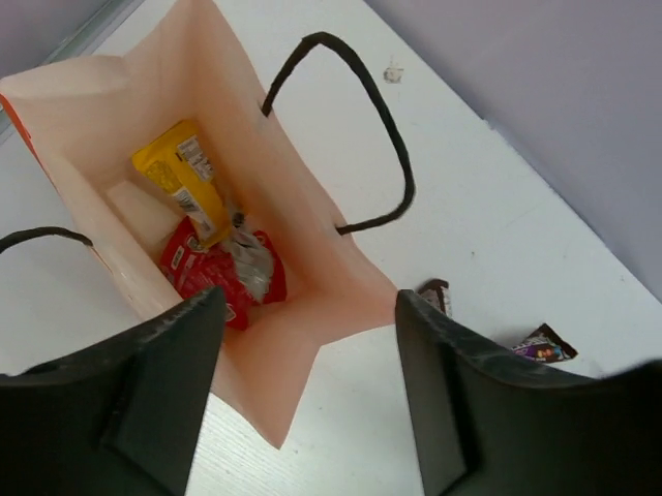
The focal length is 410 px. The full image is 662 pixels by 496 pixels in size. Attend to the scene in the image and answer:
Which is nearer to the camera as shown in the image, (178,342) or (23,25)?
(178,342)

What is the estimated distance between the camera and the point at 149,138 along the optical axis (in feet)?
1.123

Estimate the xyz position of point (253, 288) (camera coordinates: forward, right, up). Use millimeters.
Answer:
(443, -75, -40)

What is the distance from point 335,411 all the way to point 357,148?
32.9 centimetres

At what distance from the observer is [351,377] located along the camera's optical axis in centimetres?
50.0

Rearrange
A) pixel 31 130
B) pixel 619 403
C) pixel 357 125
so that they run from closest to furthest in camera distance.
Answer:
pixel 619 403, pixel 31 130, pixel 357 125

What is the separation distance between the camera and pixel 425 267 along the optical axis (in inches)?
21.33

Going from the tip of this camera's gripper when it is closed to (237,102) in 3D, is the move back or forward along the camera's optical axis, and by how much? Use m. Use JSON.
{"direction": "forward", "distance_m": 0.079}

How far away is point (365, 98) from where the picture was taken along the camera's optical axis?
1.720 feet

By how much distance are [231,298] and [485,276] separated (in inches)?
14.10

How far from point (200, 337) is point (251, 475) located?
0.409 metres

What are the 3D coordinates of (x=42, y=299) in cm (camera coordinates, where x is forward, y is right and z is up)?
(39.8, -27.8, -4.7)

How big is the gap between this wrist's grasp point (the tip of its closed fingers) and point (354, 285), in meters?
0.086

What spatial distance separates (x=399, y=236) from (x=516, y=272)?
0.657ft

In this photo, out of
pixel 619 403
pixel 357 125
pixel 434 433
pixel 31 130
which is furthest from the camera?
pixel 357 125

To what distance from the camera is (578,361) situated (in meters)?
0.626

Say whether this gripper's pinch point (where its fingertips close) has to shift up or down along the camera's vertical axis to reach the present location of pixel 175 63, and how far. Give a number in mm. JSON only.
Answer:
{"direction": "up", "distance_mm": 131}

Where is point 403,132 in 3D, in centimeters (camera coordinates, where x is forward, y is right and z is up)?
(54.1, 10.8, 15.9)

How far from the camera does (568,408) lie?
0.045m

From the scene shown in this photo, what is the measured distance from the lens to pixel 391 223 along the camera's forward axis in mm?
528

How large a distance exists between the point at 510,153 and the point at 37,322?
63.4 centimetres

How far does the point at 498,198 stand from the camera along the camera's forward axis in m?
0.587

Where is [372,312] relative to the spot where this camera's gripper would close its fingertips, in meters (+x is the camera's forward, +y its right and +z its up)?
(0.075, 0.033, -0.017)

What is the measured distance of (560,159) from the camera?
57.5cm

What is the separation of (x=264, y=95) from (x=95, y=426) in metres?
0.183

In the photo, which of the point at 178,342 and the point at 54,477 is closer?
the point at 54,477

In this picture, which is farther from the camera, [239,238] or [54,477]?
[239,238]
